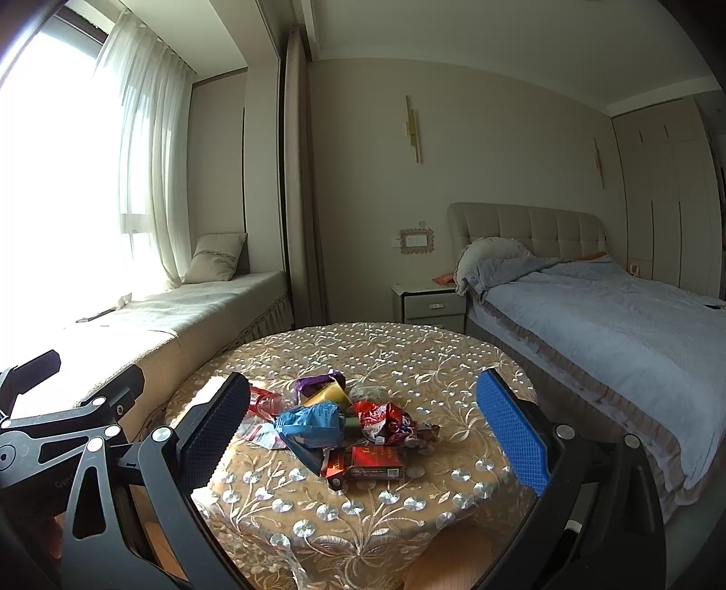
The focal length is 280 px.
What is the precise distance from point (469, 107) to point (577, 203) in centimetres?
145.5

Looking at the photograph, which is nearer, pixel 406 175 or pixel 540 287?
pixel 540 287

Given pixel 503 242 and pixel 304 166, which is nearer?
pixel 304 166

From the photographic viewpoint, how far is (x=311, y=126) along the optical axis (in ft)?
6.163

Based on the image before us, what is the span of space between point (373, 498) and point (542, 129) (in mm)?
3077

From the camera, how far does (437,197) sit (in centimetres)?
208.1

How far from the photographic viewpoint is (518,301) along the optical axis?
1319 mm

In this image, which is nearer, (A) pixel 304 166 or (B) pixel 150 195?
(B) pixel 150 195

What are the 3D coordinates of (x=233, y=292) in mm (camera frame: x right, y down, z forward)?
(-519, -25, 1054)

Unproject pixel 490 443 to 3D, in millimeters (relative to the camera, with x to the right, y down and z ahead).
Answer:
(183, 206, 331)

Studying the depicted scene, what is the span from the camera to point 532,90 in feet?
6.039

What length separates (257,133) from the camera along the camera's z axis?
153.2cm

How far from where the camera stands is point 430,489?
26.9 cm

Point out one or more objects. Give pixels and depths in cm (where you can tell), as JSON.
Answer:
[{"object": "purple wrapper", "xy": [318, 383], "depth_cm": 44.3}, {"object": "blue wrapper", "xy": [311, 420], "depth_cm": 31.2}, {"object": "grey-blue cover", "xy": [613, 317]}, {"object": "round table", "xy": [363, 513], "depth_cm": 24.2}, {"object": "cushioned window seat", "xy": [218, 300]}, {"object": "white nightstand", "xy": [431, 304], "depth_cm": 183.4}]

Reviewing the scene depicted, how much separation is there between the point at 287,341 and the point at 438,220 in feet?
5.664

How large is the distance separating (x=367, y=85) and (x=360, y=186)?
0.938 meters

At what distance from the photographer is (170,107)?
121.1 cm

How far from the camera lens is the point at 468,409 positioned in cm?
42.5
